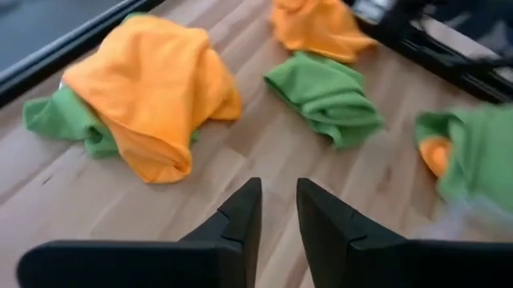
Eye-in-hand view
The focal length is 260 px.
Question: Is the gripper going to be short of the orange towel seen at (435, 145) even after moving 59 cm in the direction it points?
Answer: no

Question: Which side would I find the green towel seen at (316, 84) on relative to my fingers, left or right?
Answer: right

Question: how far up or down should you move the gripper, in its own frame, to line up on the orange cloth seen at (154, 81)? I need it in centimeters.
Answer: up 2 cm

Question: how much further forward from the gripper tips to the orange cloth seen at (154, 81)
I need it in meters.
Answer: about 0.23 m

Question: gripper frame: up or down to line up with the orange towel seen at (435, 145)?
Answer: down

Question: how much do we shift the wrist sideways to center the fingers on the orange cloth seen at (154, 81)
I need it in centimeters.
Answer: left 14 cm

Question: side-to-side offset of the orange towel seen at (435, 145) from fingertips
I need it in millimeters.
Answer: right 258 mm

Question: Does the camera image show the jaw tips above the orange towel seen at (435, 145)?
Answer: no

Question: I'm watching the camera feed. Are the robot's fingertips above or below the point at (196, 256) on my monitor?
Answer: above

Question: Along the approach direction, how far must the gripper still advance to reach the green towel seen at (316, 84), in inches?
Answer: about 11 in

